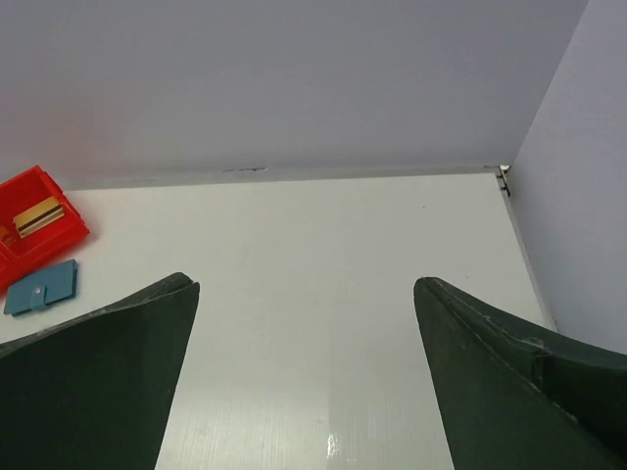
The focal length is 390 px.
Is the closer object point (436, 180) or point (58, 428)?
point (58, 428)

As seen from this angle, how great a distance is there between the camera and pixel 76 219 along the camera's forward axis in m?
0.668

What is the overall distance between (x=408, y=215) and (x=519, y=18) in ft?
1.061

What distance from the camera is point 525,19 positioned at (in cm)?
50.1

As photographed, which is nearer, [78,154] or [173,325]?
[173,325]

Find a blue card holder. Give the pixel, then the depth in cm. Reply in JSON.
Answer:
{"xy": [42, 288], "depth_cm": 62.2}

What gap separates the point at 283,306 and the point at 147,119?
410 millimetres

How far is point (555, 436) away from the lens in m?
0.065

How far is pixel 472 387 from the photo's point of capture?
0.314ft

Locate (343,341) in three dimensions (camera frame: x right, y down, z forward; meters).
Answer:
(0.046, 0.156, 0.548)

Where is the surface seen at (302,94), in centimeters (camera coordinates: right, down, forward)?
(-1.4, -22.2, 62.0)

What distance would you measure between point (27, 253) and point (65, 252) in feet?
0.195

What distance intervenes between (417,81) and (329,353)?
1.405 feet

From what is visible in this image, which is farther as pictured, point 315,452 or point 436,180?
point 436,180

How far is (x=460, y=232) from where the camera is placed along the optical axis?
641 millimetres

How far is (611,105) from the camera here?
1.458ft

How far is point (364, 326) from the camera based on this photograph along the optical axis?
21.95 inches

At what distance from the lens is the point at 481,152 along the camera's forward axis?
700 mm
